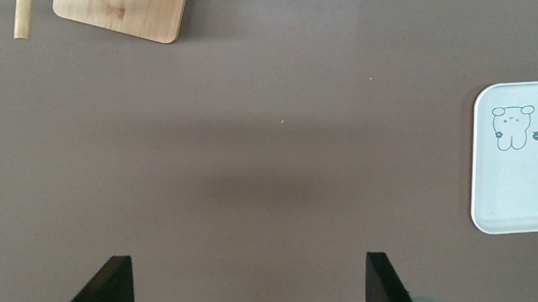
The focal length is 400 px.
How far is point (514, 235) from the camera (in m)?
0.577
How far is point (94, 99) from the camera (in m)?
0.531
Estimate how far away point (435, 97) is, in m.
0.541
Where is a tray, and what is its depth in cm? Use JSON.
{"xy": [535, 180], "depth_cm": 56.3}
